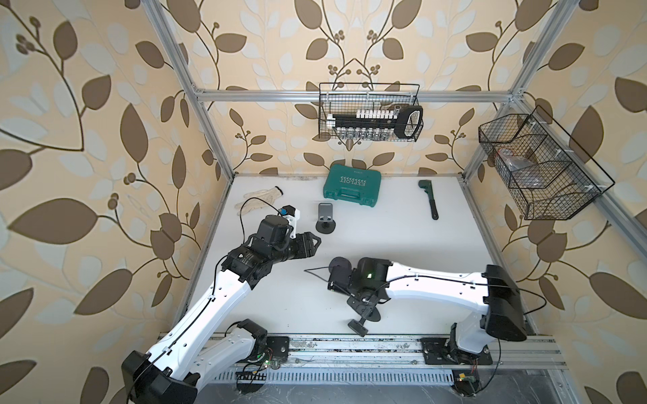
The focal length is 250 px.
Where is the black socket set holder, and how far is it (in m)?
(371, 124), 0.850 m
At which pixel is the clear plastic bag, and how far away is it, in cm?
(524, 173), 71.5 cm
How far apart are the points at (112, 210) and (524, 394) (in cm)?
119.8
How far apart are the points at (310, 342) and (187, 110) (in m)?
0.932
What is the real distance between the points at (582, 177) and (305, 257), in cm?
75.3
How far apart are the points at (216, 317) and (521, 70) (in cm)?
117.5
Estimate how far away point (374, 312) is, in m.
0.772
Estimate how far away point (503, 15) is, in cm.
75.4
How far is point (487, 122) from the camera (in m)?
0.848
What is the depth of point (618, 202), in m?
0.589
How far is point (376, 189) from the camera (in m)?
1.136
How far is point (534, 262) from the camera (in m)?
0.854
